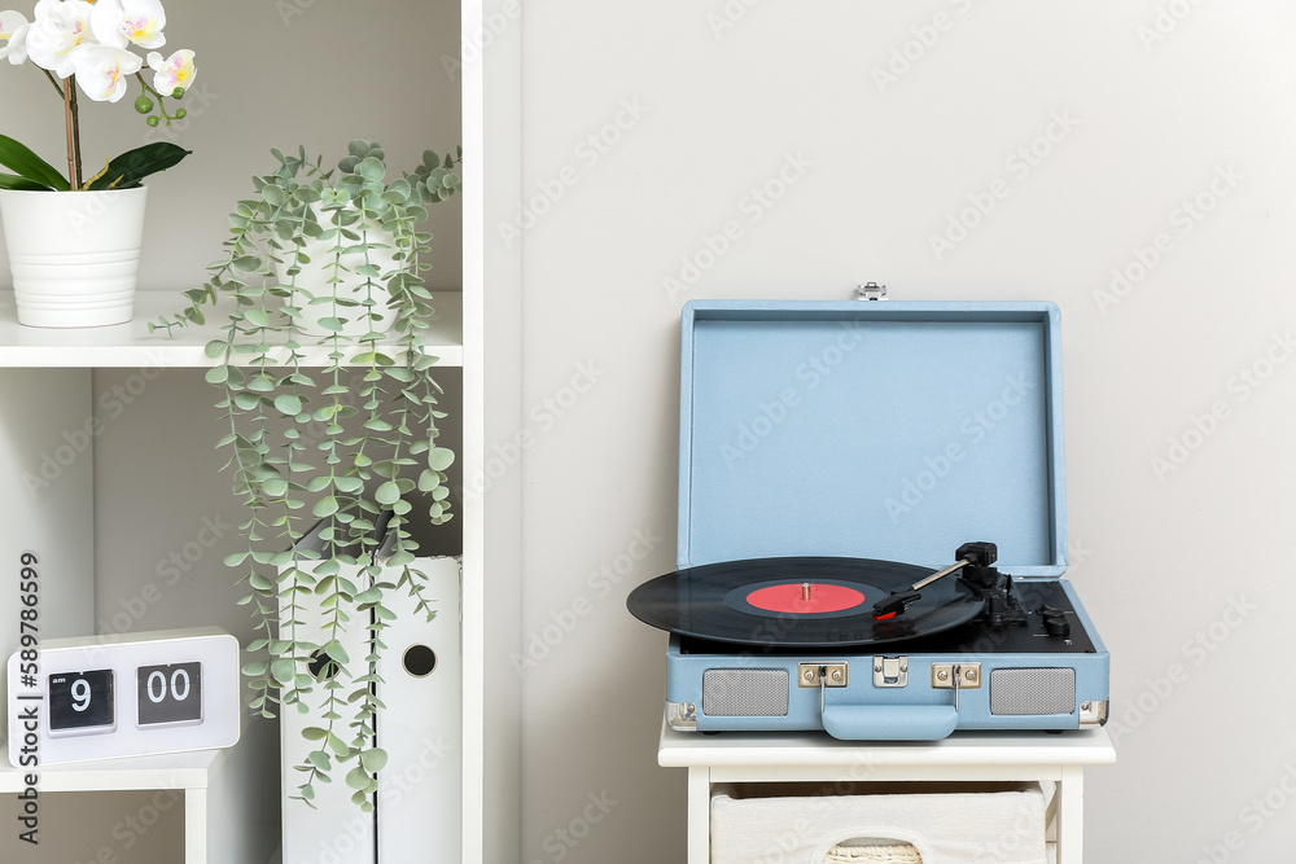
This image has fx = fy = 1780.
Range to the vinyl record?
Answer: The estimated depth of the vinyl record from the camera is 148 centimeters.
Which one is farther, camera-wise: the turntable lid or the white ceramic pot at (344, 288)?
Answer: Of the turntable lid and the white ceramic pot at (344, 288), the more distant from the viewpoint is the turntable lid.
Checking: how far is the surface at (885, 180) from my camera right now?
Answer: The surface at (885, 180) is at a depth of 167 centimeters.
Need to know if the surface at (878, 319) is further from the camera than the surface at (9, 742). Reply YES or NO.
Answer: YES
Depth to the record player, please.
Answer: The record player is at a depth of 164 centimeters.
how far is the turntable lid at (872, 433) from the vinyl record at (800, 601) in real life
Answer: From the vinyl record at (800, 601) to the turntable lid at (872, 433) it is 23 centimeters.
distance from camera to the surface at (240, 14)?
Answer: The surface at (240, 14) appears at a camera distance of 164 centimeters.
